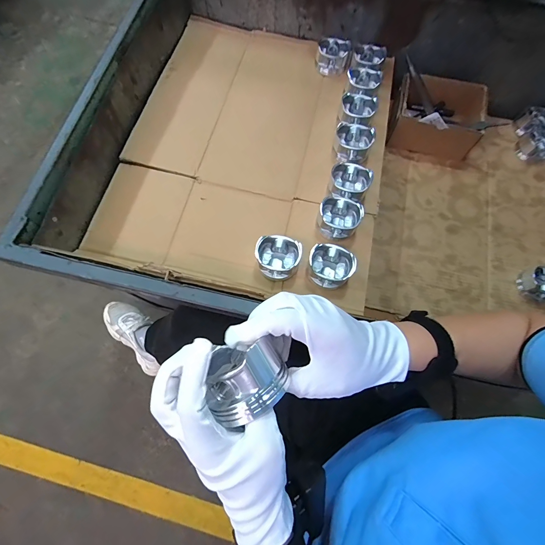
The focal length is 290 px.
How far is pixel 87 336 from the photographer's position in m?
1.038

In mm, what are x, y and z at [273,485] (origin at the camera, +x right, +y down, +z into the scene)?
(1, 162, 223)

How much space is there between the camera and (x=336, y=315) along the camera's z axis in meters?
0.255

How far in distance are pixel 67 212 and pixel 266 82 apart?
50.7 centimetres

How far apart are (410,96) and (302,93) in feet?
0.944

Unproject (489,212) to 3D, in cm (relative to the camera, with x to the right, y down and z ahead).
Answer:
(52.1, -14.5, 70.5)

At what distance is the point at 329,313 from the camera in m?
0.255

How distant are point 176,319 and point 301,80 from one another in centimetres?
60.1

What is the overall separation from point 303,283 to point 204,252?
0.190 metres

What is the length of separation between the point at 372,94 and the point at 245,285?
0.476 meters

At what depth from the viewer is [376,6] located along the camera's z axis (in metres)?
0.640

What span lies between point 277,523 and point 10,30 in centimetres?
214.6

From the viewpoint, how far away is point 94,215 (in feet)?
1.835

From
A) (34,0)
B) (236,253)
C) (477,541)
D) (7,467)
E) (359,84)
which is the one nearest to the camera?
(477,541)

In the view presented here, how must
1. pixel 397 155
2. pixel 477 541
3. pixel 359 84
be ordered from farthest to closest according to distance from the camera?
1. pixel 397 155
2. pixel 359 84
3. pixel 477 541

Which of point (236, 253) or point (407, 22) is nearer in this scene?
point (236, 253)

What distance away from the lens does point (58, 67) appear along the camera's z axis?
1.366 meters

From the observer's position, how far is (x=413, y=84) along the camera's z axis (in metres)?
0.711

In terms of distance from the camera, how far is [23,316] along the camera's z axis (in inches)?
41.33

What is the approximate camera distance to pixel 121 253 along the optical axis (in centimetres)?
53.0

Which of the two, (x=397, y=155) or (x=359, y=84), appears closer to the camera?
(x=359, y=84)

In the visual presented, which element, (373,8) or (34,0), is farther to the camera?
(34,0)

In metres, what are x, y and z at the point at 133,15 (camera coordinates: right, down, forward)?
(-0.268, -0.496, 0.567)
